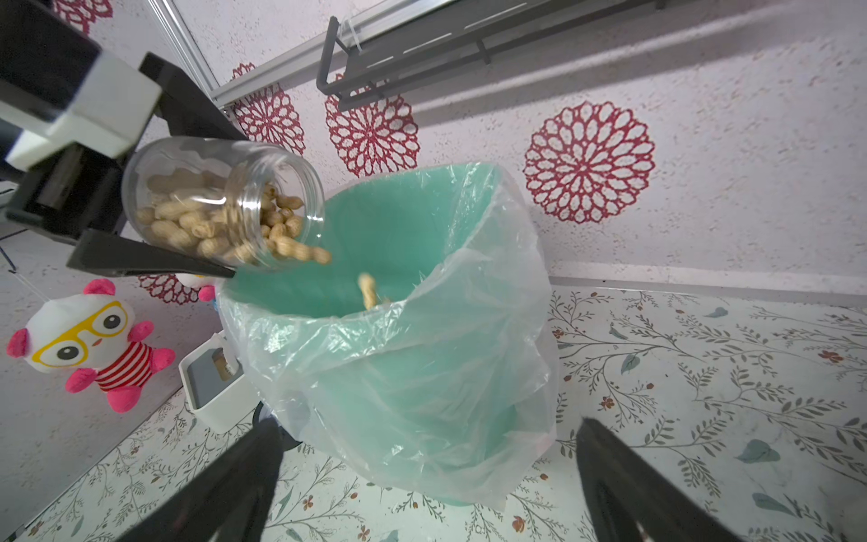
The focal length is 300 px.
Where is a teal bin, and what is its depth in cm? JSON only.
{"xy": [423, 188], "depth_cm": 33.1}
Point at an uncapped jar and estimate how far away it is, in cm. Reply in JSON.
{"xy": [211, 206], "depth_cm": 18.3}
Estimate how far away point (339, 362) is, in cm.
15.1
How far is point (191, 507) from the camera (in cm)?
6.2
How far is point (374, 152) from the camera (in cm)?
59.9
